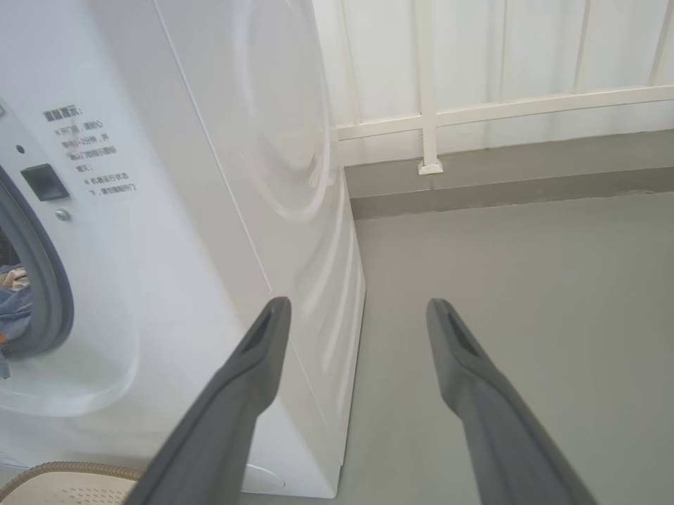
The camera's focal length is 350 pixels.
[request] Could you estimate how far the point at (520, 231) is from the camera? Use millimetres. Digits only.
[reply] 907
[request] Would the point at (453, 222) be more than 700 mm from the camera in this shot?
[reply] Yes
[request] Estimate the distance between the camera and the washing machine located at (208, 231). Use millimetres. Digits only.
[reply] 222
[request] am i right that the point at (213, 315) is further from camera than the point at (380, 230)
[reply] No
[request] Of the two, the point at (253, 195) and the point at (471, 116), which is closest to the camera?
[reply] point at (253, 195)
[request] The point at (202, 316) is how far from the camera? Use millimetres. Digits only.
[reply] 245
